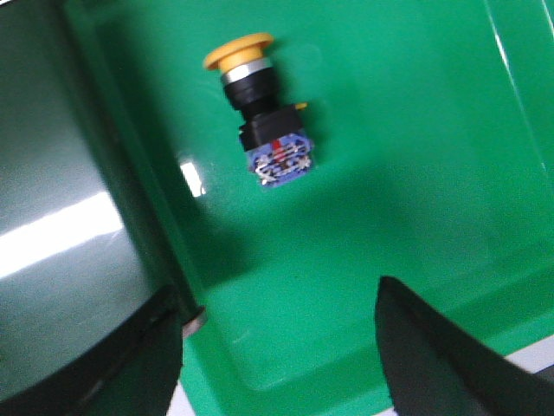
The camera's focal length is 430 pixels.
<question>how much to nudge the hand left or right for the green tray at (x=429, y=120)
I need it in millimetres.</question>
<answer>89 to the right</answer>
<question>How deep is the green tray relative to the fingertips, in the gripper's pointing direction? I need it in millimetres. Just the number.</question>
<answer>159</answer>
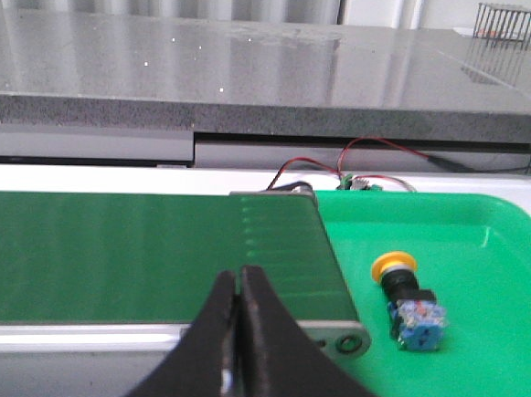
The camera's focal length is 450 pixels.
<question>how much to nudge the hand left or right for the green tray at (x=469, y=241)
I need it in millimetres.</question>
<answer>236 to the right</answer>
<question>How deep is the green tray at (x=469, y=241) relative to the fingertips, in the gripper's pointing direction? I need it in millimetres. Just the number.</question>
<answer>322</answer>
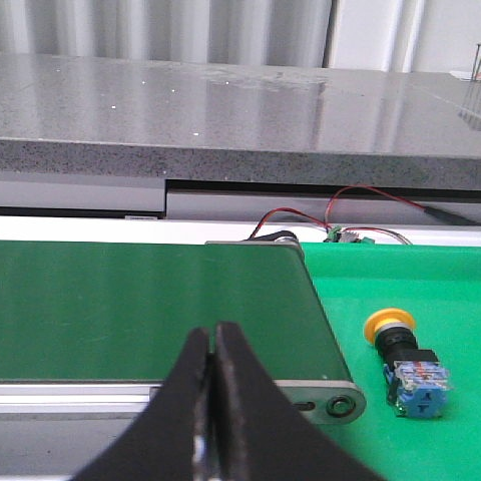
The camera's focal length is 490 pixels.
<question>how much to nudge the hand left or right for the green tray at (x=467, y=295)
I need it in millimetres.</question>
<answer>238 to the right</answer>
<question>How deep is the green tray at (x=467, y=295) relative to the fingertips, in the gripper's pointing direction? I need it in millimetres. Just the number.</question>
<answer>321</answer>
